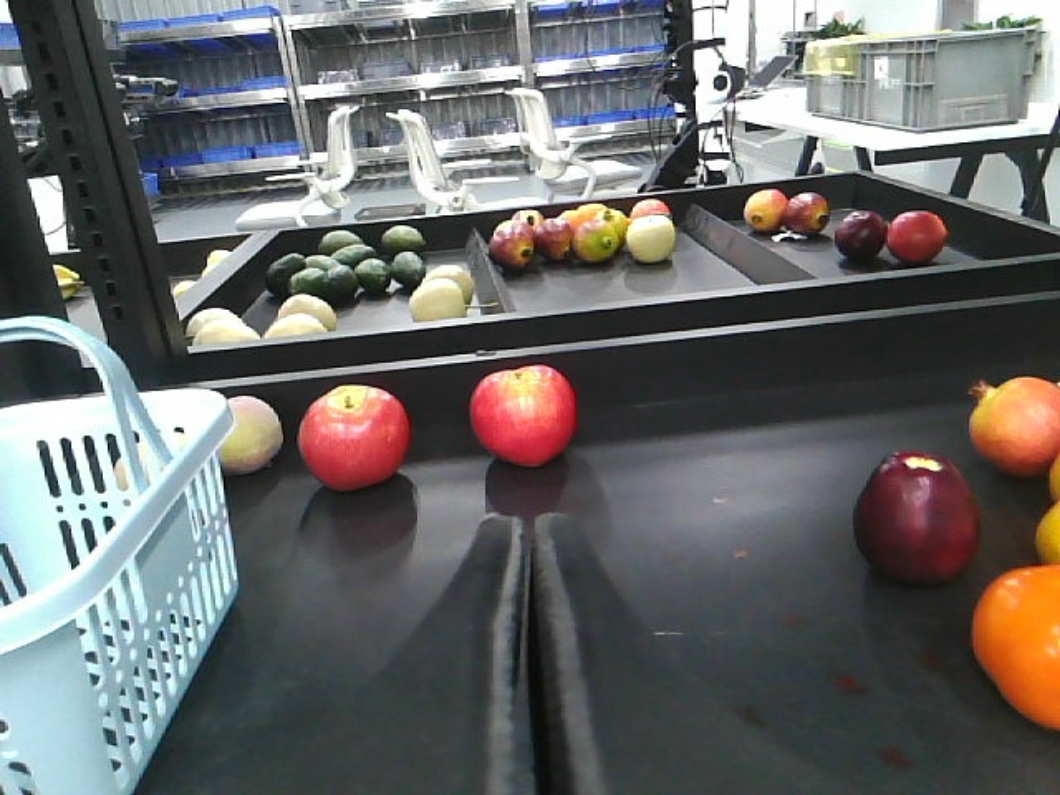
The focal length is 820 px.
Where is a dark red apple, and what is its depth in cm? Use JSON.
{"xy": [916, 517], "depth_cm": 51.7}
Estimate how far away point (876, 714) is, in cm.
44.8
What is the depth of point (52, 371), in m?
0.89
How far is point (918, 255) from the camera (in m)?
1.21
